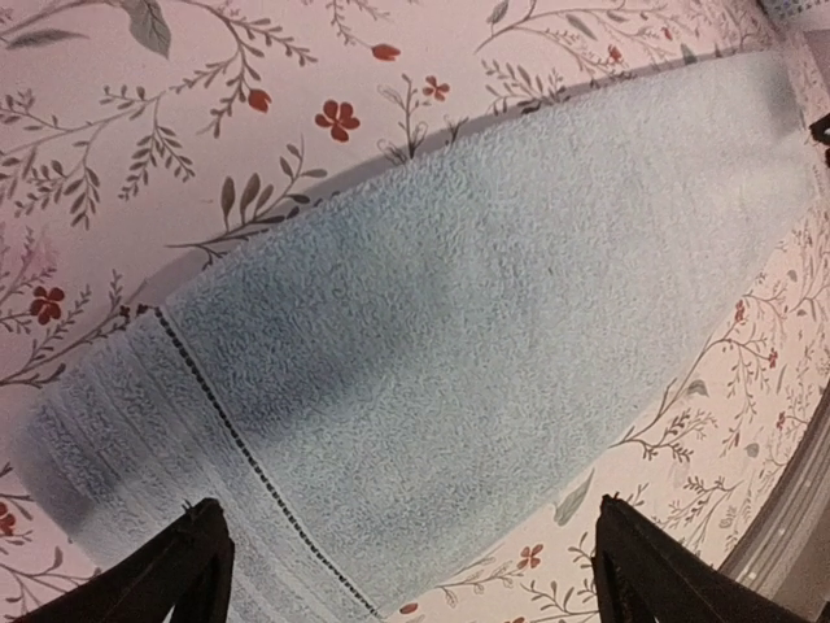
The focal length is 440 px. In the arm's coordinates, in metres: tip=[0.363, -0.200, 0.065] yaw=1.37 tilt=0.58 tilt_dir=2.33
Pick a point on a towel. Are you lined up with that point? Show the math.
Towel: at (396, 370)
Where the gripper would land: (349, 450)
Error right in the picture: about 0.018 m
Error up in the picture: about 0.029 m
Picture right, in the arm's axes = (cos(yaw), sin(yaw)) = (cos(1.37), sin(1.37)) = (0.199, 0.980)
Picture up, in the arm's axes = (-sin(yaw), cos(yaw)) = (-0.980, 0.199)
Move = error right * picture right + error up * picture up = 0.018 * (0.199, 0.980) + 0.029 * (-0.980, 0.199) = (-0.025, 0.023) m
New position = tip + move = (0.363, -0.200) + (-0.025, 0.023) = (0.338, -0.177) m
Length of the move = sqrt((-0.025)^2 + 0.023^2) = 0.034 m
Lined up (within 0.02 m)? 0.034 >= 0.02, so no
